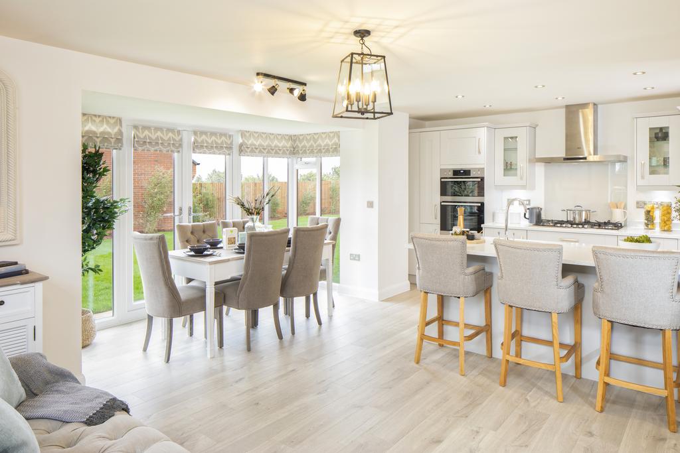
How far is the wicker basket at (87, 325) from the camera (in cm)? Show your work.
Endpoints: (86, 308), (86, 347)
Actual size ≈ 34.9 cm
Apparent size = 347 - 308 = 39 px
Focal length ≈ 480 px
Distance from the camera = focal length × actual size / apparent size = 480 × 34.9 / 39 = 429.5 cm
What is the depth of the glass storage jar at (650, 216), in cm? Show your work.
Endpoints: (649, 203), (649, 229)
Actual size ≈ 29.7 cm
Apparent size = 229 - 203 = 26 px
Distance from the camera = focal length × actual size / apparent size = 480 × 29.7 / 26 = 548.3 cm
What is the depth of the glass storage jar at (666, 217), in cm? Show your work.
Endpoints: (666, 202), (665, 231)
Actual size ≈ 32.5 cm
Apparent size = √((666 - 665)² + (231 - 202)²) = 29 px
Distance from the camera = focal length × actual size / apparent size = 480 × 32.5 / 29 = 537.9 cm
